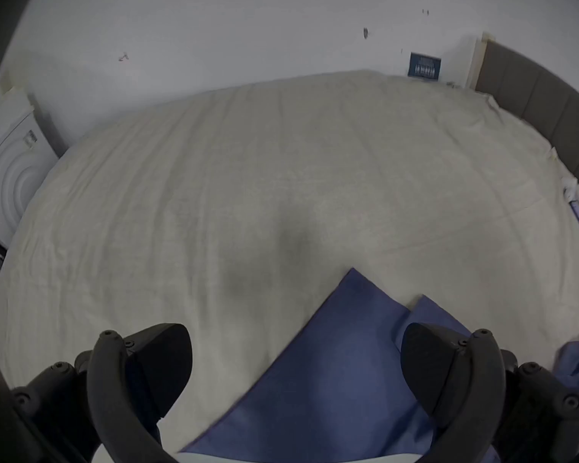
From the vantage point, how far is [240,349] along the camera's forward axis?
0.19 metres

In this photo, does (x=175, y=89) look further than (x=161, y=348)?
Yes

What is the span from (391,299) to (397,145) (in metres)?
0.29

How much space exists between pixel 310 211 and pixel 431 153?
0.28 metres

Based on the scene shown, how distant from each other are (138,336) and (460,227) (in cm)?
35.3

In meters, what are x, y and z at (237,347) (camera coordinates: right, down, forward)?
(-0.052, 0.115, 0.191)

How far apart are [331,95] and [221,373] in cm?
63.3

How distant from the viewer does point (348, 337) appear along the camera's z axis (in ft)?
0.61

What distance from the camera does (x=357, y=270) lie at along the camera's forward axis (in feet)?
0.74

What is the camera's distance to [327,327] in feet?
0.63

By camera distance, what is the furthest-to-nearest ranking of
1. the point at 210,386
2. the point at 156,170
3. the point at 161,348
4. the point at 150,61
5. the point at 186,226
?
the point at 150,61, the point at 156,170, the point at 186,226, the point at 210,386, the point at 161,348

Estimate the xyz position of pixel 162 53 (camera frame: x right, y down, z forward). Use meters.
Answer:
(-0.502, -0.681, 0.547)

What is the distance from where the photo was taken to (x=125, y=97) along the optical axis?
64.5 cm

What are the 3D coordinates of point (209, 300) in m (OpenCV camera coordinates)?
(-0.088, 0.076, 0.219)

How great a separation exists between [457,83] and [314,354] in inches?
49.73

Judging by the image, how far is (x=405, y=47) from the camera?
0.58m

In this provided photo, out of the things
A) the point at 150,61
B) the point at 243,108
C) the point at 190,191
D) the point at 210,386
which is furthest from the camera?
the point at 150,61

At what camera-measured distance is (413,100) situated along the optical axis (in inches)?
18.92

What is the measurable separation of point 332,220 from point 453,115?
0.54 metres

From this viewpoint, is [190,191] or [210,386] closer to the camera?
[210,386]

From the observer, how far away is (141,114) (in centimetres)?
62.7

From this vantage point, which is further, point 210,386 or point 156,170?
point 156,170

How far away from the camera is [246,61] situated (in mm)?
643
